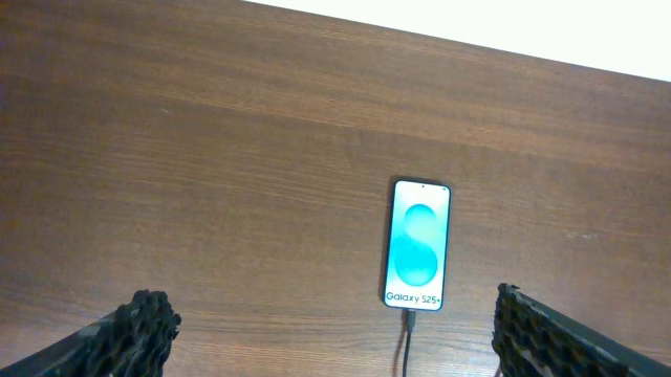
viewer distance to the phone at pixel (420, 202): 435 mm
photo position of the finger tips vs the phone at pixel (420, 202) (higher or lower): Lower
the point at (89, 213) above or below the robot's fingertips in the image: Above
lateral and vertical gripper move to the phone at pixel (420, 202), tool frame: Right by 108 mm, down by 135 mm
